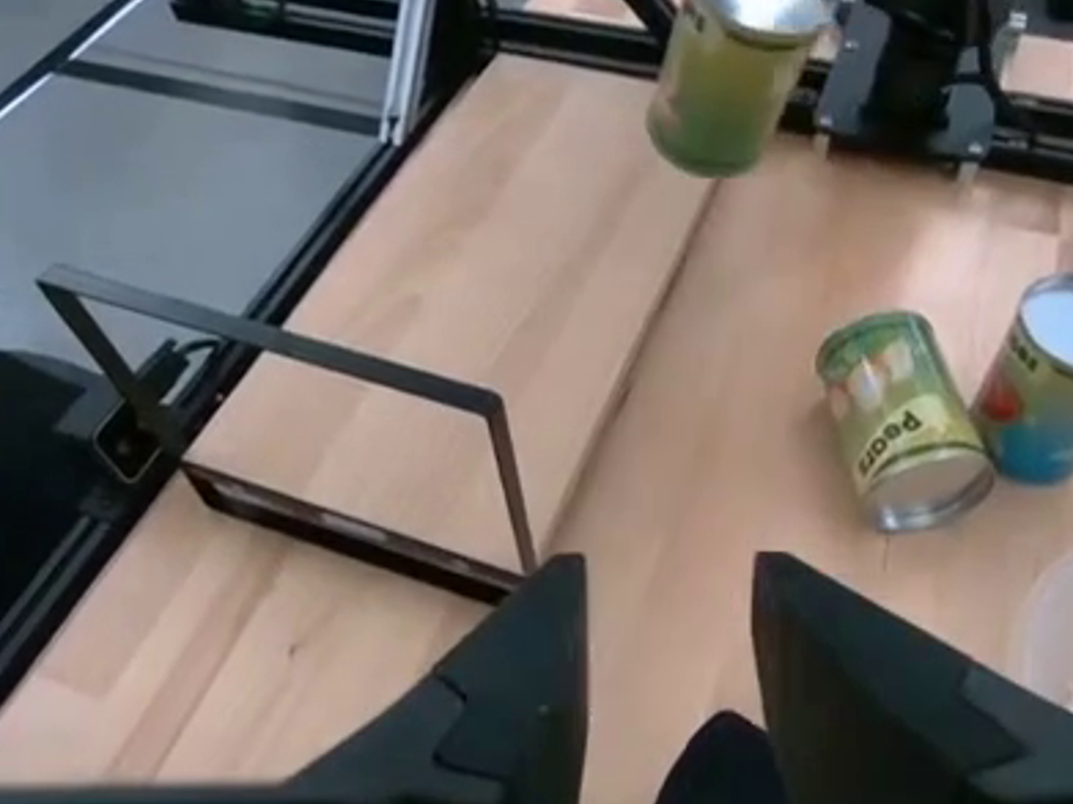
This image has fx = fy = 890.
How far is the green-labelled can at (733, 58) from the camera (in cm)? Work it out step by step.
Real size: about 6.1 cm
Edge pixels: (670, 39), (796, 78)
Size in the image = sqrt((796 - 670)^2 + (78 - 39)^2) = 132 px
Depth = focal length * real size / size in the image = 890 * 6.1 / 132 = 41.1 cm
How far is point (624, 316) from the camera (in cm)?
51.1
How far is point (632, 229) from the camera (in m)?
0.556
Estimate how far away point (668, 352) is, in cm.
55.4
